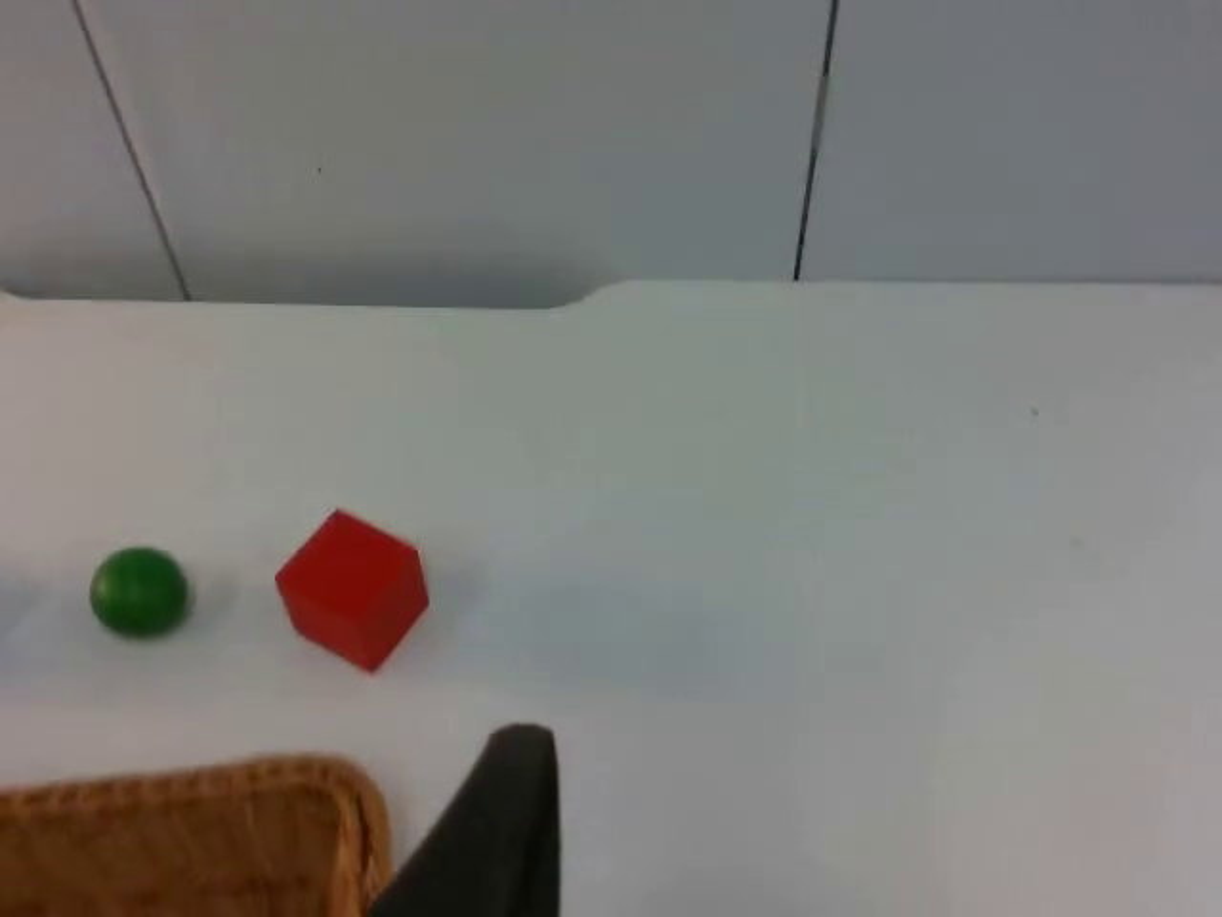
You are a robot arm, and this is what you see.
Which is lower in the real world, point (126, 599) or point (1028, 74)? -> point (126, 599)
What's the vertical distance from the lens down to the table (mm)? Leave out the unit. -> 481
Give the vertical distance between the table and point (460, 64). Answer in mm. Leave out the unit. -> 148
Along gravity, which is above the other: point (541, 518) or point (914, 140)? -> point (914, 140)
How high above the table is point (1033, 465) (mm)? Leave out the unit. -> 0
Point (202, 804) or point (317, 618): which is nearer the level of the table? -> point (317, 618)
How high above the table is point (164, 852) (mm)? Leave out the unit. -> 34
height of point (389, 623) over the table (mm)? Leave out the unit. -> 22
